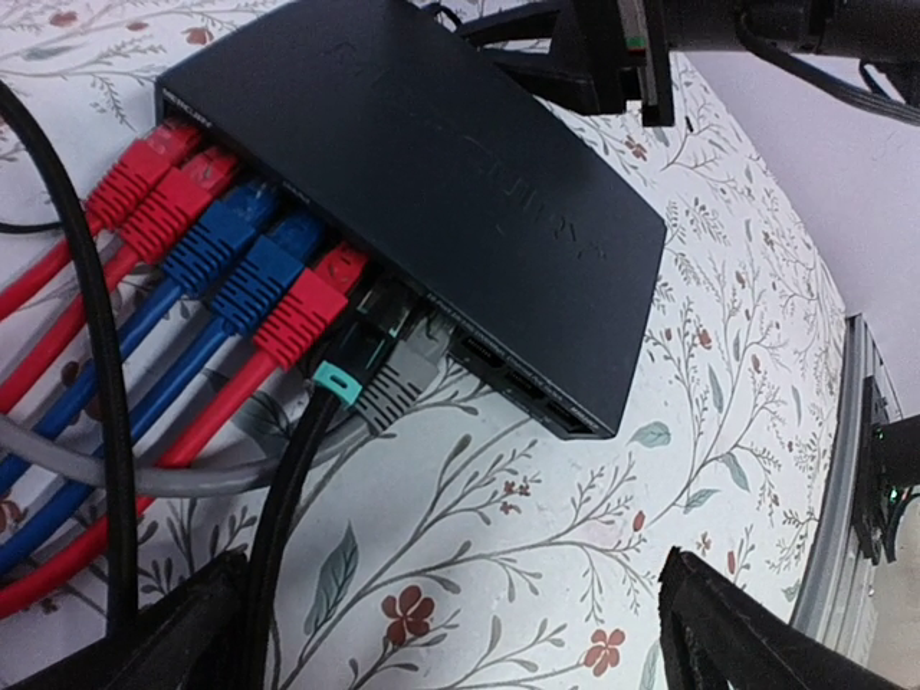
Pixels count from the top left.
1. Suppose the image is rotated 180 degrees. Which of the flat black switch or the grey plug would end up nearer the top edge?
the grey plug
2. Sweeping a ruler's edge bottom-to-top across the picture, which object does it meet first, the teal collar or the flat black switch?
the teal collar
